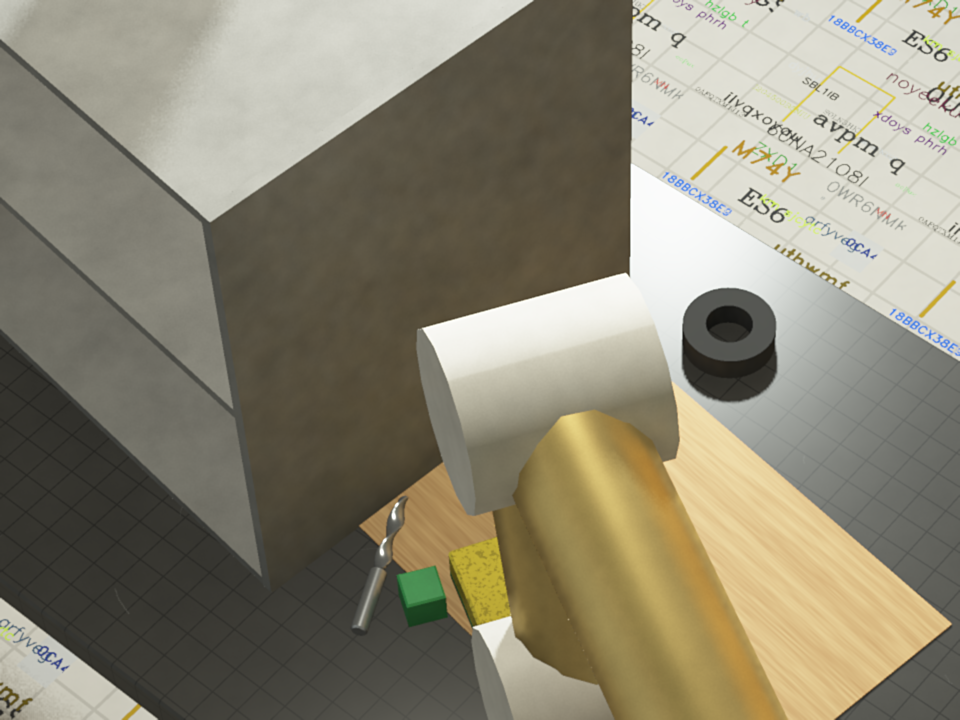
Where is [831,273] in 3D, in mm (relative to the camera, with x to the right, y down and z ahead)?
(338, -83, 2834)

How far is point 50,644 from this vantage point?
8.557 ft

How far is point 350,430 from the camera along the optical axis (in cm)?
183.9

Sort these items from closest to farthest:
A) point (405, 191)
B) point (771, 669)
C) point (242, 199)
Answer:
point (242, 199) → point (405, 191) → point (771, 669)

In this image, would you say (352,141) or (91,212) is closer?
(352,141)

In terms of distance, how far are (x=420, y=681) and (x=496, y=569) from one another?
8.5cm

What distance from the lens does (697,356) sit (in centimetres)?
198.0

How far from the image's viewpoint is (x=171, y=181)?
5.314 ft

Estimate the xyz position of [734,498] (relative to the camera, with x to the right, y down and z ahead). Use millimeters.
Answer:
(166, 90, 1922)

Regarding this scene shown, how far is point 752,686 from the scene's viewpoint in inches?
55.97

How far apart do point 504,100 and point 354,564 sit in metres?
0.344

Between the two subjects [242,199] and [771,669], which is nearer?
[242,199]

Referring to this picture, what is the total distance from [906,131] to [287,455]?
1.293 m

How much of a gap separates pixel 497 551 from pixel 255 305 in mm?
281

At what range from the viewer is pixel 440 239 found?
5.835 ft

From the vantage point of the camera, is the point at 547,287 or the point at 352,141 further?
the point at 547,287

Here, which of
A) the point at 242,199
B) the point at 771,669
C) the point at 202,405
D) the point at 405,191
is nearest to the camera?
the point at 242,199

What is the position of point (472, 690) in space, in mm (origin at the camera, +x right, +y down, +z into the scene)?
(-5, 206, 1842)

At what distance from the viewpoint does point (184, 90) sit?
65.39 inches

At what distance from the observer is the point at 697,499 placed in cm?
192.3

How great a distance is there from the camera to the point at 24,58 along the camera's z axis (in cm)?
168.0

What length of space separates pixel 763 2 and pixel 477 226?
1.323 m

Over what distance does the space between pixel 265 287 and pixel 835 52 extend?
144.5cm
